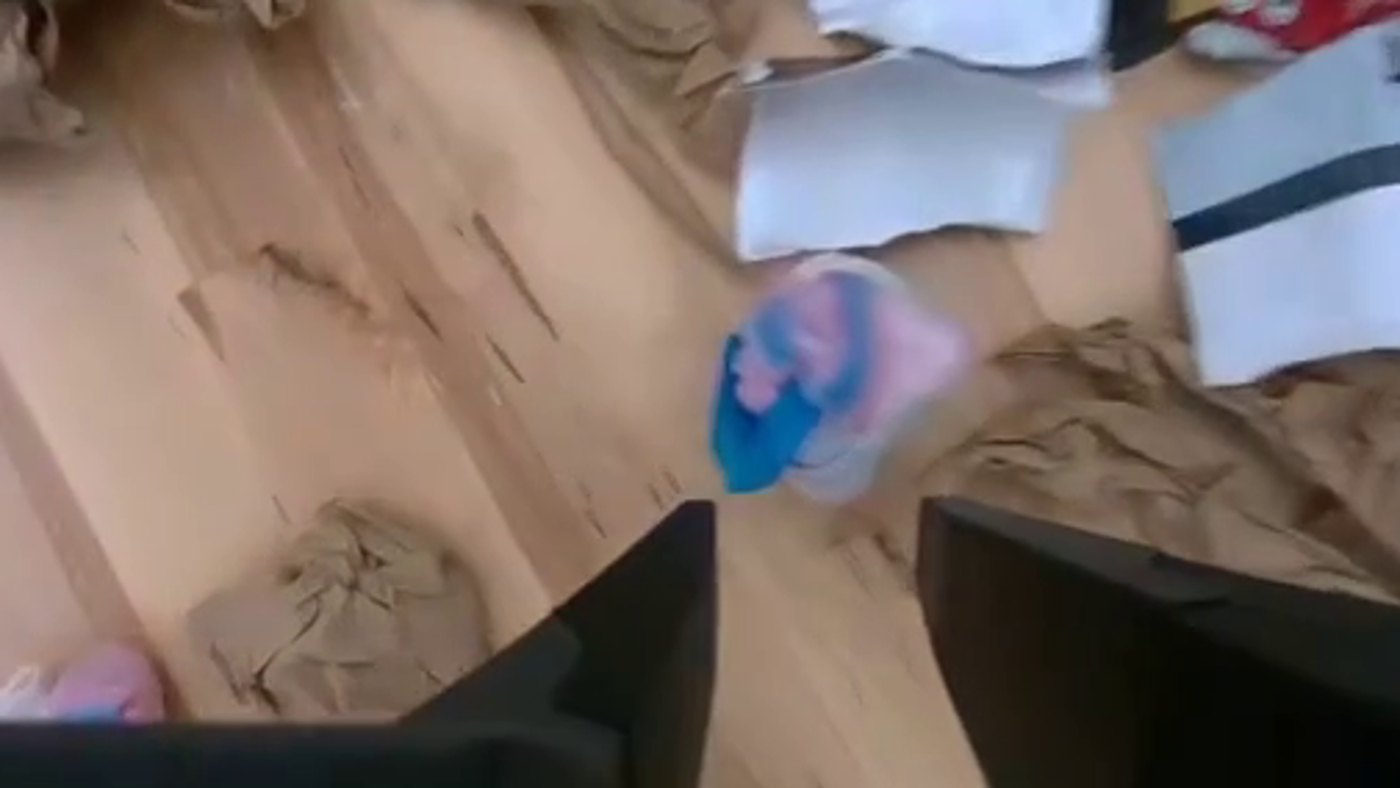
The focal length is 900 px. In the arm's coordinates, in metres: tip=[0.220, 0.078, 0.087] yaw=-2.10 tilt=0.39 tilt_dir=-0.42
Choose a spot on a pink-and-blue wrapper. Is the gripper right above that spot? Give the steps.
Pink-and-blue wrapper: at (819, 378)
Going straight down, the gripper lands at: (802, 478)
Error right in the image ≈ 0.003 m
Error up in the image ≈ 0.020 m
Image right, in the arm's axes = (cos(yaw), sin(yaw)) = (cos(-2.10), sin(-2.10)) = (-0.505, -0.863)
Image up, in the arm's axes = (-sin(yaw), cos(yaw)) = (0.863, -0.505)
Move = error right * image right + error up * image up = 0.003 * (-0.505, -0.863) + 0.020 * (0.863, -0.505) = (0.016, -0.013) m
Goal = tip + move = (0.220, 0.078) + (0.016, -0.013) = (0.236, 0.065) m
Distance to move = sqrt(0.016^2 + (-0.013)^2) = 0.021 m
Lined up (within 0.02 m)? 0.021 >= 0.02, so no
